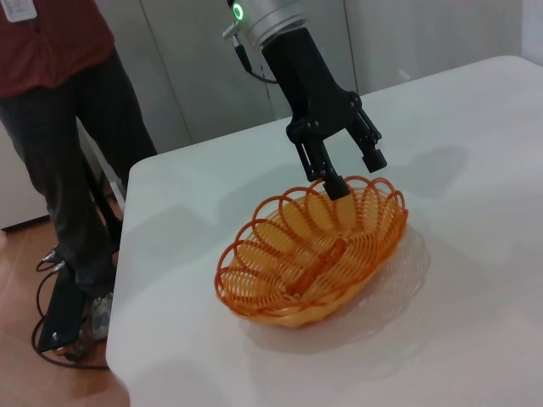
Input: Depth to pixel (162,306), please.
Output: 47.0 centimetres.
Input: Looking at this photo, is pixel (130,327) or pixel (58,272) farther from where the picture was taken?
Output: Pixel (58,272).
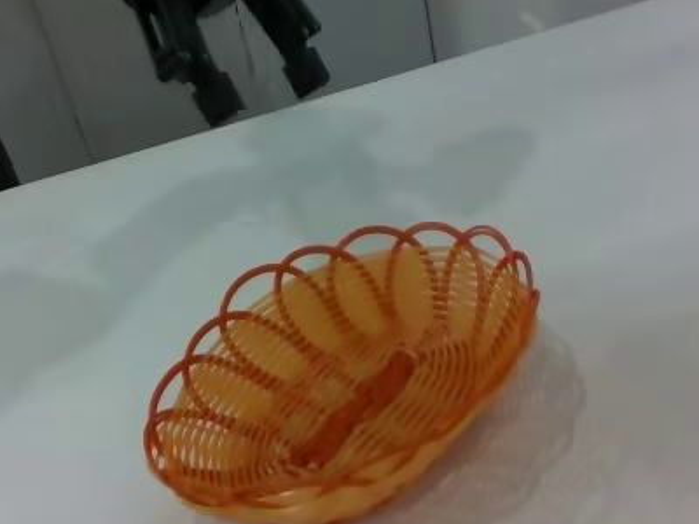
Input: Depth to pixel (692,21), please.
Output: 78.4 centimetres.
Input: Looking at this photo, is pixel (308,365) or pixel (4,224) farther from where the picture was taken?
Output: Pixel (4,224).
